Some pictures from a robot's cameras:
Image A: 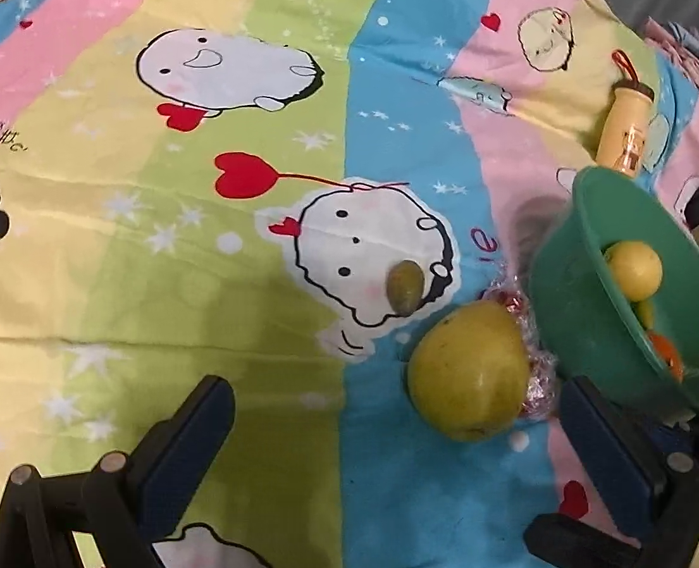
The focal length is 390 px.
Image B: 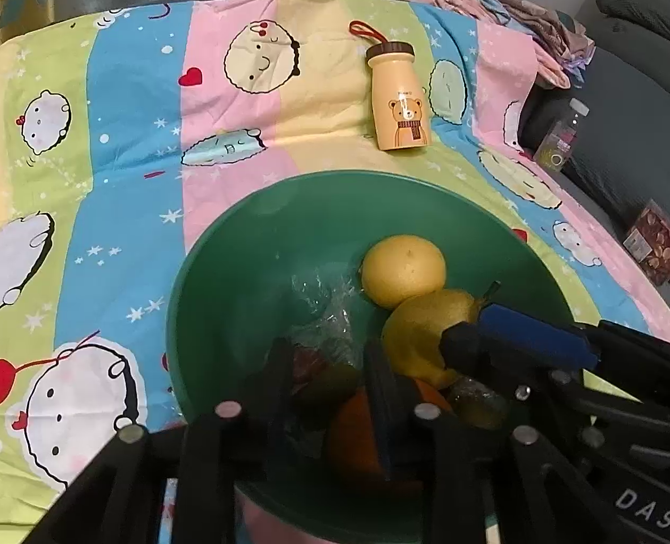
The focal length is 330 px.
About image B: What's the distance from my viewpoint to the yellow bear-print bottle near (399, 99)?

341 mm

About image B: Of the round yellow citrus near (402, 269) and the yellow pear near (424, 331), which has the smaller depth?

the yellow pear

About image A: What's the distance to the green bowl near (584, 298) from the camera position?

175 mm

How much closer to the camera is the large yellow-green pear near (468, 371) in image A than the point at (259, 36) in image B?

150 mm

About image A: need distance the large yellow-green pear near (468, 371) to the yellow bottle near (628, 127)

472 mm

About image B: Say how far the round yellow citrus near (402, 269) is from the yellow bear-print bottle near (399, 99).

251 mm

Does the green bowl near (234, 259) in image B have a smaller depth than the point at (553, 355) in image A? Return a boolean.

true

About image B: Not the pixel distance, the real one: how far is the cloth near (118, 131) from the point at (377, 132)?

315 mm

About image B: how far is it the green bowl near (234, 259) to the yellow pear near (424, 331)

108 mm

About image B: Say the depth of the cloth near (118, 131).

292 mm

